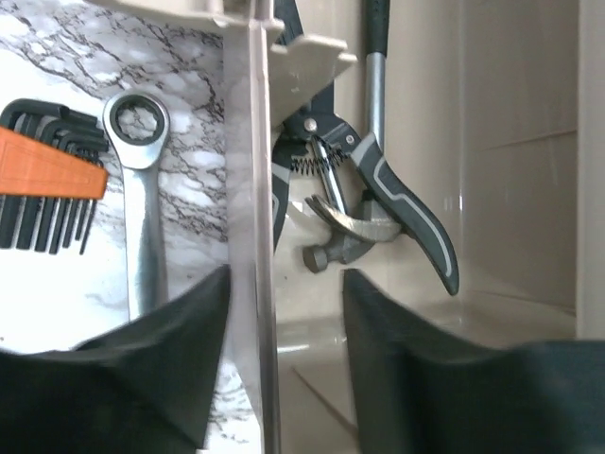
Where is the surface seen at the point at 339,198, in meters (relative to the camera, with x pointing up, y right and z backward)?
(0.021, 0.022, -0.233)

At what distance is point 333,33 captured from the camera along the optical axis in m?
0.247

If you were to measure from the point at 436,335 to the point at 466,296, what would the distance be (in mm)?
221

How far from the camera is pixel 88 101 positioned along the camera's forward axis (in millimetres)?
189

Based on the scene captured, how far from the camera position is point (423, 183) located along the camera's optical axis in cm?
27.9

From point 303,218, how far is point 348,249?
3.4 centimetres

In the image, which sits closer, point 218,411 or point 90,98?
point 90,98

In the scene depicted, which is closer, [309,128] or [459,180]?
[309,128]

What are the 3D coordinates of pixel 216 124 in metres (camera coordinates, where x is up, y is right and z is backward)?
(0.063, -0.052, -0.216)

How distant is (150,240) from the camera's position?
0.197 metres

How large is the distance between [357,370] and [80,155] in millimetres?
167

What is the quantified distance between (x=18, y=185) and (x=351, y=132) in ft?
0.560

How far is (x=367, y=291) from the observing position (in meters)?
0.113

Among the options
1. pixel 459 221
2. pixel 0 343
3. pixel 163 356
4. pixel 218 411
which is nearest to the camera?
pixel 163 356

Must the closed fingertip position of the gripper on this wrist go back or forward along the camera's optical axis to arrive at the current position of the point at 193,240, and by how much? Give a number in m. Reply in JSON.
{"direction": "forward", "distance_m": 0.062}

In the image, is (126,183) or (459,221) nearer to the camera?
(126,183)

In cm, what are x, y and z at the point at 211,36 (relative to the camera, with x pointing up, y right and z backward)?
(11.4, -5.5, -21.4)

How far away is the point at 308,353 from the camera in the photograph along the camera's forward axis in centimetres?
24.1

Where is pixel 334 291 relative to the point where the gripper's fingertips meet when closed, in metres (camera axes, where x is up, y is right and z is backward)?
(-0.022, 0.026, -0.100)

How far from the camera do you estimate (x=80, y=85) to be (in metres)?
0.187

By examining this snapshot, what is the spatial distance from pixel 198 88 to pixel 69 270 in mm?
120

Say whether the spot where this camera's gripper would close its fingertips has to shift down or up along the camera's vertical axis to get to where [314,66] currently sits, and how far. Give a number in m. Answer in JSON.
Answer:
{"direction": "up", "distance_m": 0.081}

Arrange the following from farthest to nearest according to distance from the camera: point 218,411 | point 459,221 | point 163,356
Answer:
point 459,221 → point 218,411 → point 163,356

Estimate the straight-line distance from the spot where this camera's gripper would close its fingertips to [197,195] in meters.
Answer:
0.092

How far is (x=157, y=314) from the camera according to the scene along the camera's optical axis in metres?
0.095

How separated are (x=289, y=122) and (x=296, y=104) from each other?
0.028m

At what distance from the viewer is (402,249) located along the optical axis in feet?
0.891
